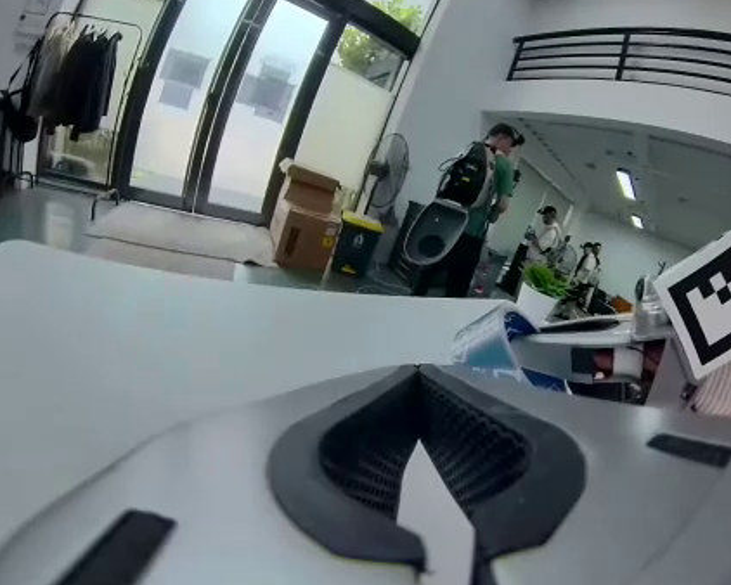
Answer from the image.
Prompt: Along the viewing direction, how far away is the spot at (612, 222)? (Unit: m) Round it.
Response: about 4.3 meters

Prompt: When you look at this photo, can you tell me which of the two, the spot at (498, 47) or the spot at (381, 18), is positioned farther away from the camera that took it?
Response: the spot at (498, 47)

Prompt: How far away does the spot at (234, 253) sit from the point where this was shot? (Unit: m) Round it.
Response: about 2.1 meters

